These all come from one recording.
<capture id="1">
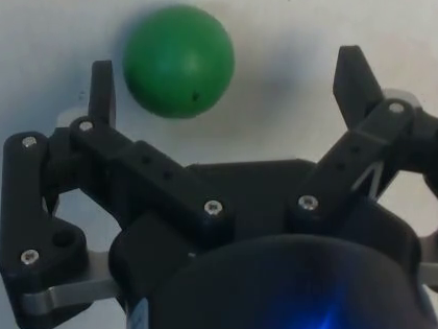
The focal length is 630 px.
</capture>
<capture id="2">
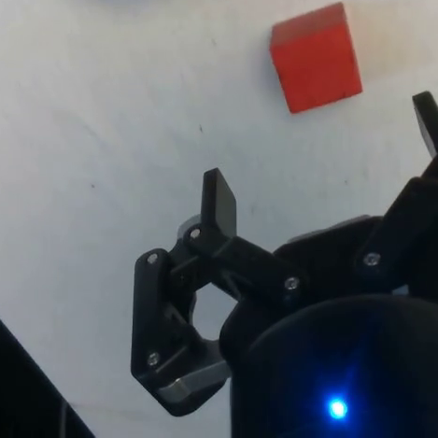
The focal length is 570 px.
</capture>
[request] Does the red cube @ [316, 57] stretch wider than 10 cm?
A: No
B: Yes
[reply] A
